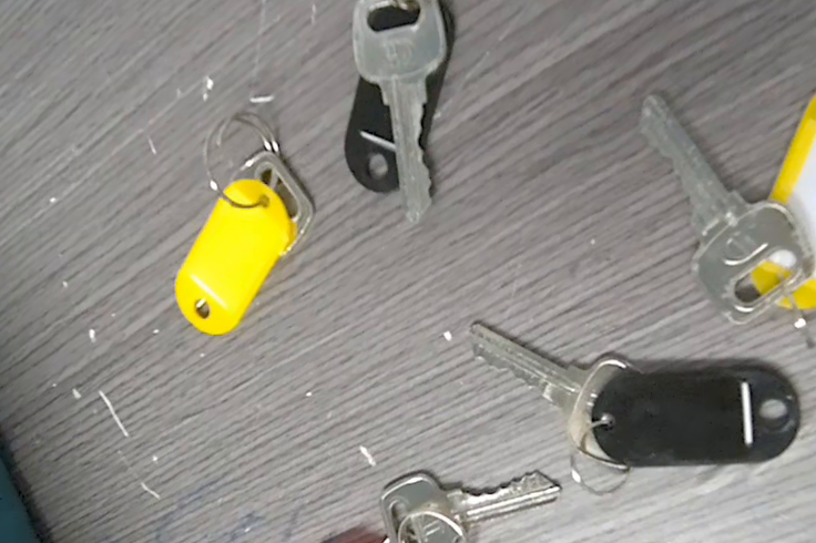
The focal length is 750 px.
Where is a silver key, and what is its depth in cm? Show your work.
Position in the image: (750, 233)
Endpoints: (648, 96), (778, 301)
Span in the image = sqrt((778 - 648)^2 + (301 - 96)^2) = 243 px
Actual span ≈ 5.4 cm
Distance from the camera = focal length * actual span / span in the image = 750 * 5.4 / 243 = 16.7 cm
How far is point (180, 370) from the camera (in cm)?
24.0
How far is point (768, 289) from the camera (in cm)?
17.3
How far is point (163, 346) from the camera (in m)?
0.240
